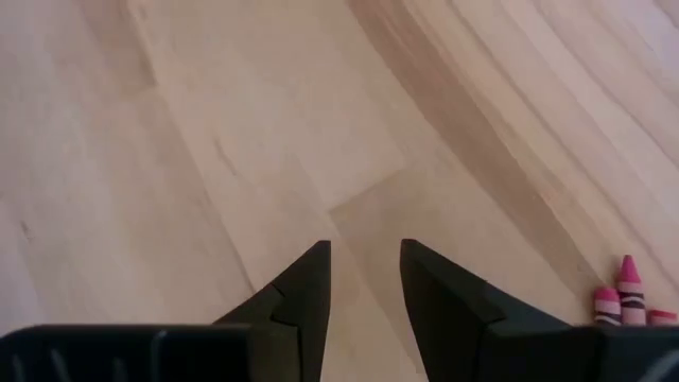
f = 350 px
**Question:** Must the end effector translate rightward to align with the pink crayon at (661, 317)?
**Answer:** yes

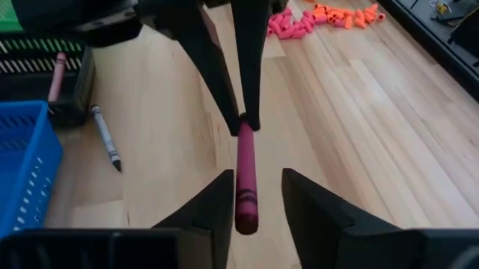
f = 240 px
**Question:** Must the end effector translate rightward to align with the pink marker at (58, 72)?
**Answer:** no

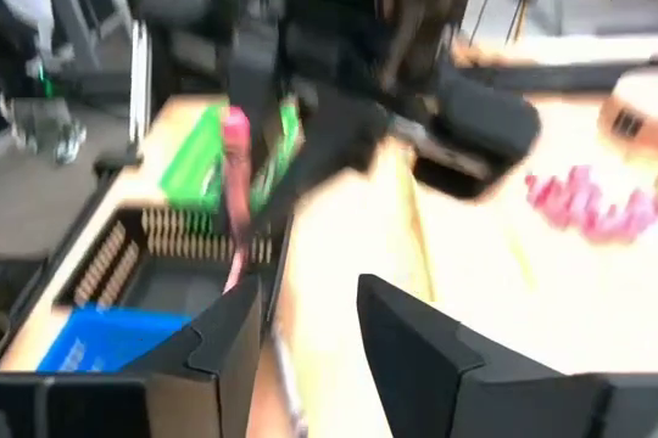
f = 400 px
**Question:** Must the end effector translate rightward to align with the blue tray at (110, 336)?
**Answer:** no

